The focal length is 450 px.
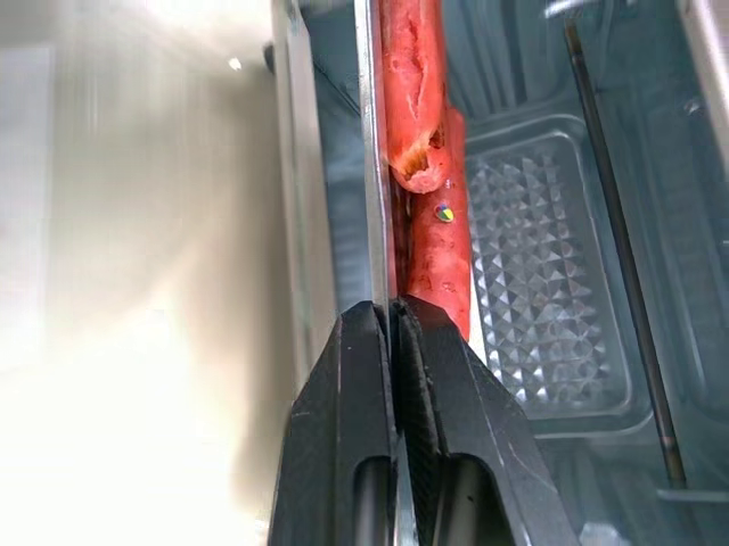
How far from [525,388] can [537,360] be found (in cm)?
1.6

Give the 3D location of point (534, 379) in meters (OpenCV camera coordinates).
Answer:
(0.087, 0.053, 0.222)

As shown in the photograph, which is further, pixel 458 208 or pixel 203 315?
pixel 203 315

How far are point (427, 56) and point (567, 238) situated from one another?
0.552 feet

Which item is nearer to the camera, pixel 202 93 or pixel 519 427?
pixel 519 427

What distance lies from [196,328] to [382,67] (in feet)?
0.479

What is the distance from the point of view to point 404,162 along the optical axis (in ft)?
0.338

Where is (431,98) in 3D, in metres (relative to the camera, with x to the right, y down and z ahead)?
(0.016, -0.040, 0.102)

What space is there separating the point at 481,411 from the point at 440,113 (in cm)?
7.0

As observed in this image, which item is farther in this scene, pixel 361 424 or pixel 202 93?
pixel 202 93

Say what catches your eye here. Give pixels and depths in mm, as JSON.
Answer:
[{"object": "sausage", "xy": [416, 92], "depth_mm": 102}]

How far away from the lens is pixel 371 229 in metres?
0.098

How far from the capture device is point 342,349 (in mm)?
73

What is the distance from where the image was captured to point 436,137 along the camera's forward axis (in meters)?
0.104

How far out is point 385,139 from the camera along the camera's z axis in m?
0.102

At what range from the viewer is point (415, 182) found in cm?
10.6

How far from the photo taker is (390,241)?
99mm

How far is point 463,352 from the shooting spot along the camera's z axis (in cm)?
7.0
